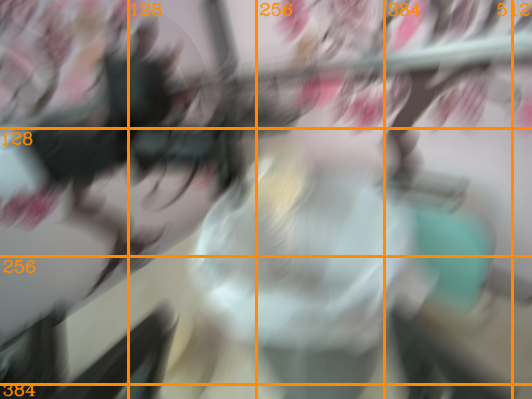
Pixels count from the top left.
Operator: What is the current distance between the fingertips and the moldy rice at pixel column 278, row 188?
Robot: 6.6 inches
